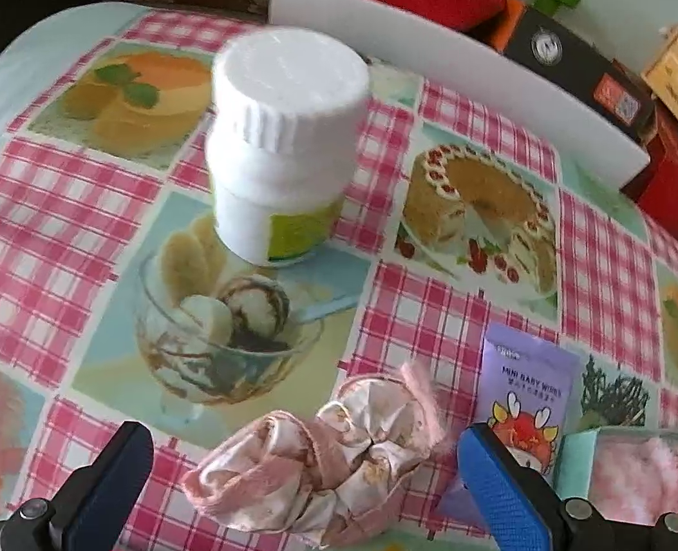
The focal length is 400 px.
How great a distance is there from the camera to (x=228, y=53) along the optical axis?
0.351 feet

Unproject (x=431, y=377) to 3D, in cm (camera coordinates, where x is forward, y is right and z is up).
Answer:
(18.0, 4.5, -4.7)

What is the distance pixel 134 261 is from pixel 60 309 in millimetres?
44

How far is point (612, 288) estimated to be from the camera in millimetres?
240

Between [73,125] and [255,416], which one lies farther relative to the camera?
[73,125]

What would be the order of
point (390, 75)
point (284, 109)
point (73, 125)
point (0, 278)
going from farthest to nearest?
point (390, 75), point (73, 125), point (0, 278), point (284, 109)

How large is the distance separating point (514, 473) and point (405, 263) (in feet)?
0.440

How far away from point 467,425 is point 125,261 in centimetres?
18.1

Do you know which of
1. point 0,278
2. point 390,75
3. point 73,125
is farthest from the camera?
point 390,75

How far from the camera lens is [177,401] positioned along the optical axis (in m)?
0.149

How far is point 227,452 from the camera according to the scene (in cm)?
12.2

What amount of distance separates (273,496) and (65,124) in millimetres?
241

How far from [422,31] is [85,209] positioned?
0.294 meters

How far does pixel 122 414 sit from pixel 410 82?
0.932ft

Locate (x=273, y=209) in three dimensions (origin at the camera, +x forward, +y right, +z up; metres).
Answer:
(0.137, -0.023, 0.024)

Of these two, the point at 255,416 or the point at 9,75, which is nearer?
the point at 255,416

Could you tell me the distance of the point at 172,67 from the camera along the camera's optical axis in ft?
0.759

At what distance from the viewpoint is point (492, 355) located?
7.20 inches

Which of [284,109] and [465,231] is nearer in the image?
[284,109]

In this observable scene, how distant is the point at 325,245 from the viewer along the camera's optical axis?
0.199 meters

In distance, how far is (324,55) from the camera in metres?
0.115

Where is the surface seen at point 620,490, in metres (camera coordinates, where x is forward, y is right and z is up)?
(0.140, 0.146, -0.101)

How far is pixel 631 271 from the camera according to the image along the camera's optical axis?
0.254 meters
